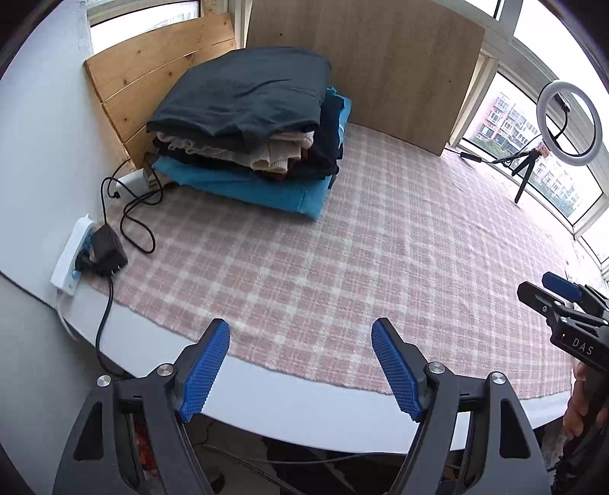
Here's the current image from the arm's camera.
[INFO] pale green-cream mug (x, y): Not in view
